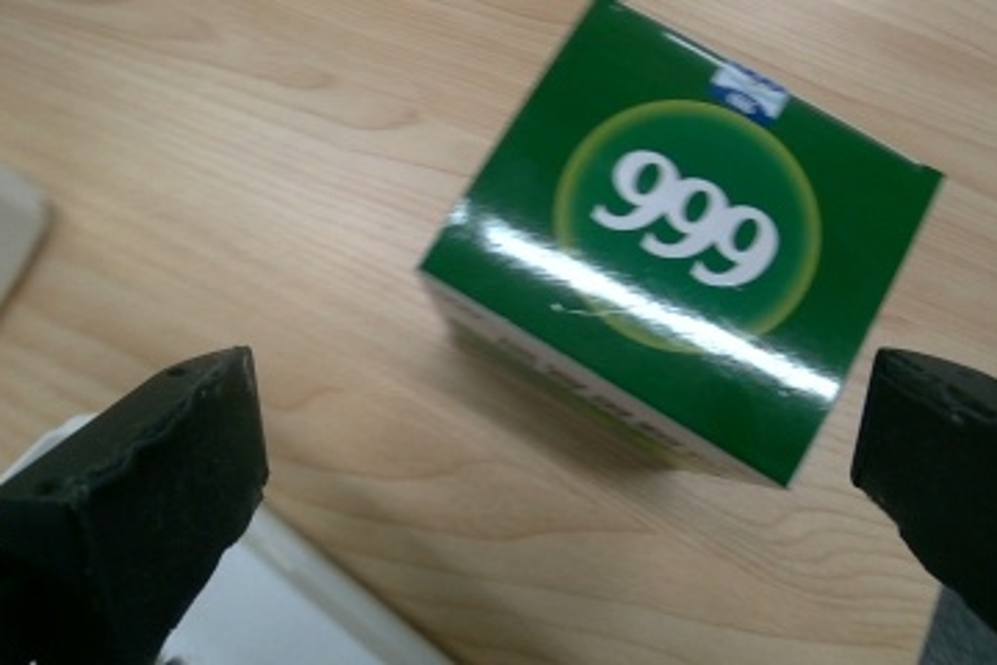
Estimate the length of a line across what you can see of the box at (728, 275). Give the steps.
Actual size ≈ 8.4 cm
Edge pixels: (493, 149), (859, 346)
Size in pixels = √((859 - 493)² + (346 - 149)²) = 416 px
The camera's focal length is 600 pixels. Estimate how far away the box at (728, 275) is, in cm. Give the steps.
Distance = focal length × actual size / size in pixels = 600 × 8.4 / 416 = 12.1 cm
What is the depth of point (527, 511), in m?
0.19
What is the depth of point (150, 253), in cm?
20.1
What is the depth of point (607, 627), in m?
0.18
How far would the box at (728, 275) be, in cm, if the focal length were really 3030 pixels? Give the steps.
Distance = focal length × actual size / size in pixels = 3030 × 8.4 / 416 = 61.2 cm
